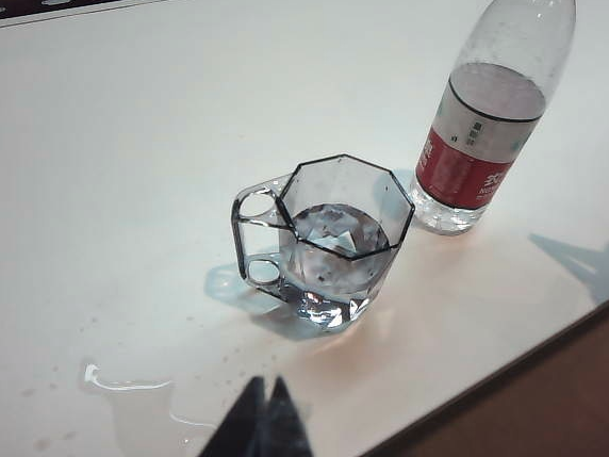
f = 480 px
1. The bottle located at x=508, y=68 is to the right of the end effector, true? (Y/N)
Y.
2. After going 0.5 meters forward, am I still short of the bottle located at x=508, y=68? (Y/N)
N.
